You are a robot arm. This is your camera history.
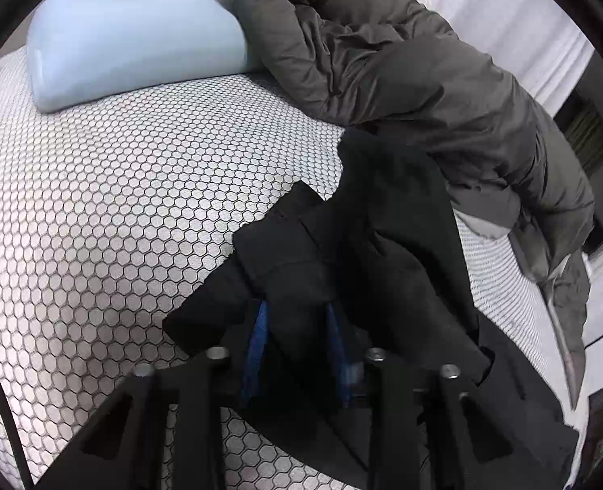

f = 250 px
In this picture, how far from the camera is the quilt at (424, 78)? Around 288 millimetres
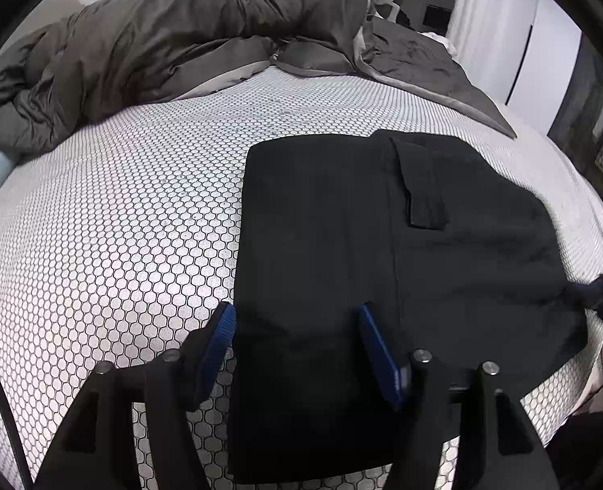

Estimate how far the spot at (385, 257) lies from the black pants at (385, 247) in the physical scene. Around 7 millimetres
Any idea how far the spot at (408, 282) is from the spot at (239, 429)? Around 126 millimetres
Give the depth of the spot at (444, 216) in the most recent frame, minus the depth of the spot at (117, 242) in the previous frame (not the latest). 40 millimetres
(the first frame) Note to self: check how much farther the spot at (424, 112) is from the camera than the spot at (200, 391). Around 237 millimetres
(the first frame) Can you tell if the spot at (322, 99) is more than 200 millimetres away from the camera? Yes
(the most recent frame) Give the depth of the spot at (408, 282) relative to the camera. Around 143 millimetres
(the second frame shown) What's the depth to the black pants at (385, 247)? Around 155 millimetres
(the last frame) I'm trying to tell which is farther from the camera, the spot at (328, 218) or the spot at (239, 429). The spot at (328, 218)
